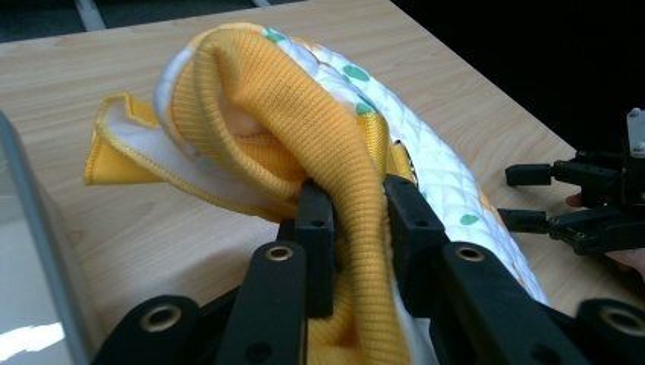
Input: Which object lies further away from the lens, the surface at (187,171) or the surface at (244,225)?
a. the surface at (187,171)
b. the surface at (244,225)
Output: b. the surface at (244,225)
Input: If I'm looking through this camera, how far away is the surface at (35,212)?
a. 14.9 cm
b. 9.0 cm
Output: a. 14.9 cm
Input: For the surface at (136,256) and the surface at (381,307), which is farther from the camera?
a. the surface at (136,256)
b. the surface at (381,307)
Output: a. the surface at (136,256)
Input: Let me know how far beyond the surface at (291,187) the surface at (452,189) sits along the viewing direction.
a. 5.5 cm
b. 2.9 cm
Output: b. 2.9 cm
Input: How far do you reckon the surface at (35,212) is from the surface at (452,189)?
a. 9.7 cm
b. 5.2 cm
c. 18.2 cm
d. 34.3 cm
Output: c. 18.2 cm
